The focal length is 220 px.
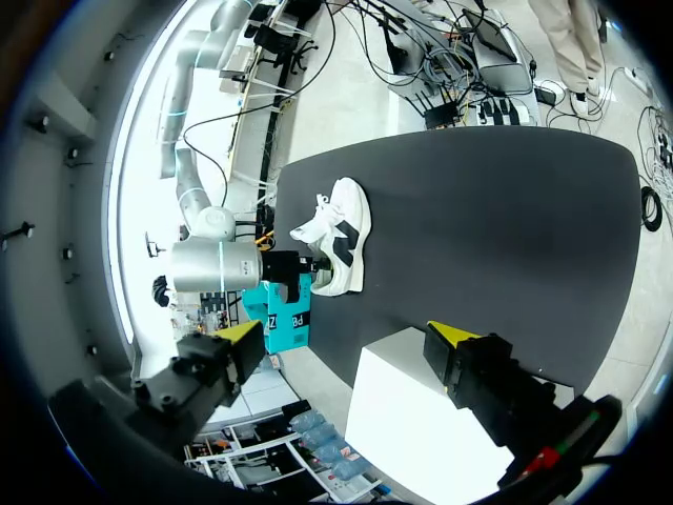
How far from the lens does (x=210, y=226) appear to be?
1.292 feet

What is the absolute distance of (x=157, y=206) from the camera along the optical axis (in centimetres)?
231.8

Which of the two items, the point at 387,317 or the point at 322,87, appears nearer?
the point at 387,317

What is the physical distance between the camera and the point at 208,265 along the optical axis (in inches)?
13.37

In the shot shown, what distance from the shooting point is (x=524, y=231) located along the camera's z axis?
25.5 cm

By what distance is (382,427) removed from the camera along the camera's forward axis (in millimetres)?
292

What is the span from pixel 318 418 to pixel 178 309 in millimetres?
2676

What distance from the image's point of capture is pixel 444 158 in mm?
362

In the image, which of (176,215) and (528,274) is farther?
(176,215)

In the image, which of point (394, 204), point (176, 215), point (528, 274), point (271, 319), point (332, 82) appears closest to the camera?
point (528, 274)

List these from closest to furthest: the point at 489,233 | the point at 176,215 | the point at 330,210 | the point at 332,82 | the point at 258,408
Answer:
1. the point at 489,233
2. the point at 330,210
3. the point at 332,82
4. the point at 258,408
5. the point at 176,215

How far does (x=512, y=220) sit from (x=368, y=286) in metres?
0.36

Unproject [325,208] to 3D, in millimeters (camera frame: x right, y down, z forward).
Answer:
(-43, -84, 508)

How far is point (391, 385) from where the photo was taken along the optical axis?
28.3cm

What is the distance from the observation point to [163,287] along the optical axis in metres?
1.99

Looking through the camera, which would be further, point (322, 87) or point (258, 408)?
point (258, 408)

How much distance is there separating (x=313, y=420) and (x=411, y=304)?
2708mm

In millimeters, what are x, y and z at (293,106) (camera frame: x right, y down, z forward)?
(-728, -2008, 2706)

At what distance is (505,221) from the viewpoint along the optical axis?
11.05 inches

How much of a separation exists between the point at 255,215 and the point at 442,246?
3.41 m

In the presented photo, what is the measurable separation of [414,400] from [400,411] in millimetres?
45

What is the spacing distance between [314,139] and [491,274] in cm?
234.0

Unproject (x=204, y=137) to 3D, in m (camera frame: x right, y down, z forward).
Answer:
(-2.097, -1.620, 2.553)
